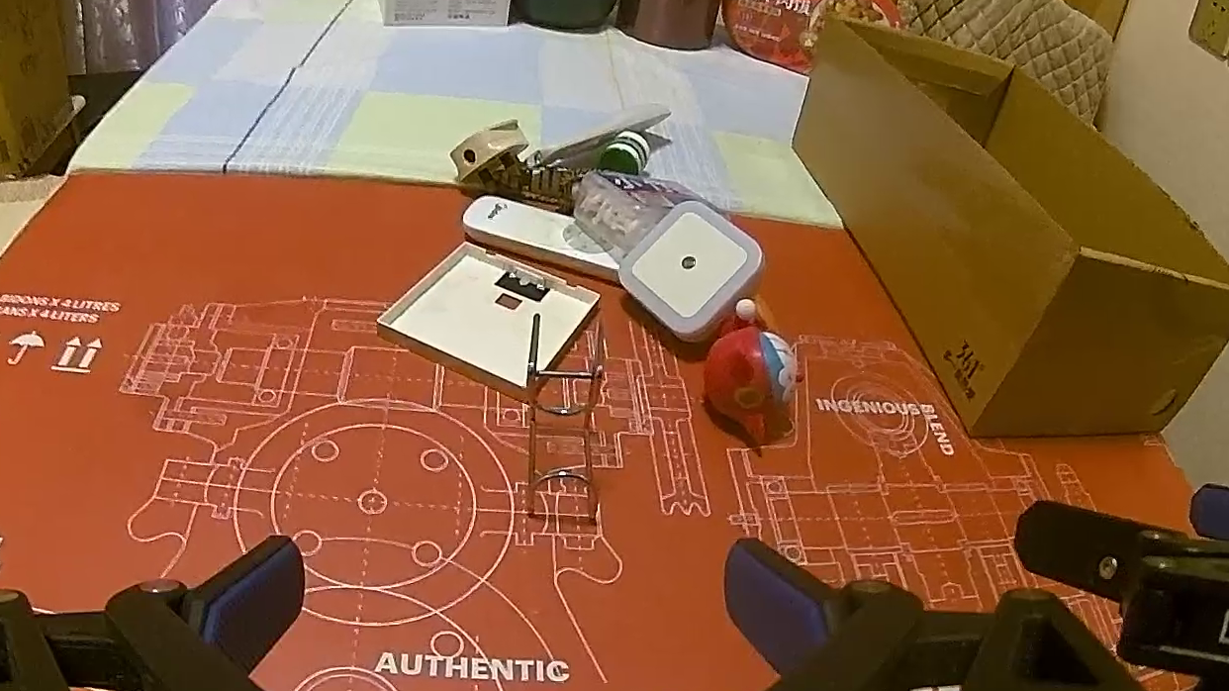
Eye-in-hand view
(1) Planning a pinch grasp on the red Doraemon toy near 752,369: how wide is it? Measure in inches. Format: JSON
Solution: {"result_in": 1.8}
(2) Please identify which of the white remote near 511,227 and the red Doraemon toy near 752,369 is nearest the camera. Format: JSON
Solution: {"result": "red Doraemon toy"}
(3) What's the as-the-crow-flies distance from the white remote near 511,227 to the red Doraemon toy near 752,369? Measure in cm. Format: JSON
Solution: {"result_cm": 17.7}
